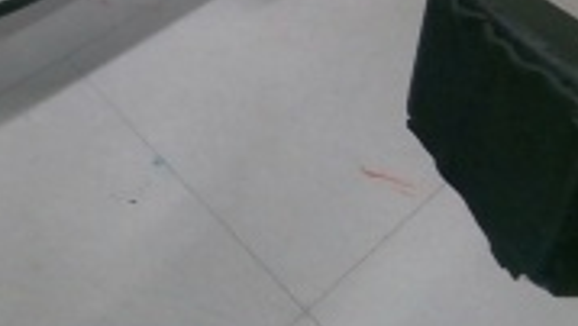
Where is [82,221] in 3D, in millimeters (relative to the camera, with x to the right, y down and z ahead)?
(-48, 14, 161)

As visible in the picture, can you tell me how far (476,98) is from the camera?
0.101 meters

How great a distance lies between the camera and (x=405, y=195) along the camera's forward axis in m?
0.183

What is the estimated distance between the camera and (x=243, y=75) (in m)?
0.193

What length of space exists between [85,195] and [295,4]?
88 mm

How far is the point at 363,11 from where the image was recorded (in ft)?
0.704

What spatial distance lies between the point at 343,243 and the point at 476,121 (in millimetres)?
76

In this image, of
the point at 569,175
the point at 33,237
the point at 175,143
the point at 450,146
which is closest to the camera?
the point at 569,175

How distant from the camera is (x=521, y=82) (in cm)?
9.2

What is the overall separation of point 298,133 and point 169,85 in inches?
1.44

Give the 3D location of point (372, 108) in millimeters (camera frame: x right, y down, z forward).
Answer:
(22, -15, 196)

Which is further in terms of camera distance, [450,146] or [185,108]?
[185,108]

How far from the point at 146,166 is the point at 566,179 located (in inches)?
4.25

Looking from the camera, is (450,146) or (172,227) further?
(172,227)

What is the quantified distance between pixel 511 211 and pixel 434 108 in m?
0.021

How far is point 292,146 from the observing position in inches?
7.25

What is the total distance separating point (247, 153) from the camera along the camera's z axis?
7.10 inches

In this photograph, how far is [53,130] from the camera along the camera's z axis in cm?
17.2

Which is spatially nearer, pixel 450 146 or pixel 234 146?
pixel 450 146

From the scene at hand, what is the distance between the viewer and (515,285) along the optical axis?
17.6cm

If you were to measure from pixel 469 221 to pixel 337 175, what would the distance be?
3.2 cm

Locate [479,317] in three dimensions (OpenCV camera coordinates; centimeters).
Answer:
(4.0, 3.3, 17.0)

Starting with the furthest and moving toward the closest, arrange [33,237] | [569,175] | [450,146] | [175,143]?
[175,143]
[33,237]
[450,146]
[569,175]
